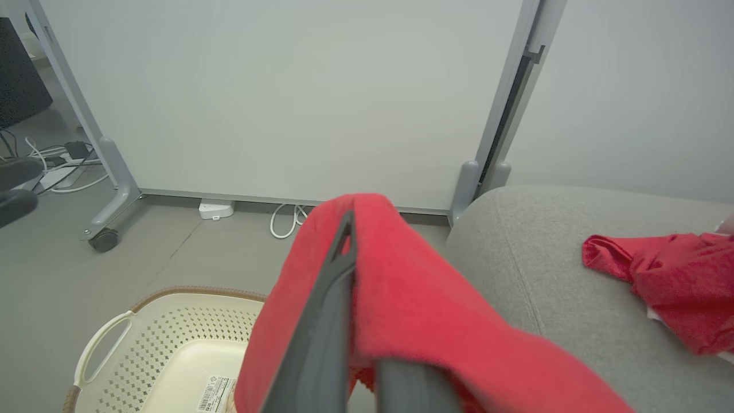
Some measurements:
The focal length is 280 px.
- distance camera to the basket: 50.0 cm.
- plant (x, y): No plant visible.
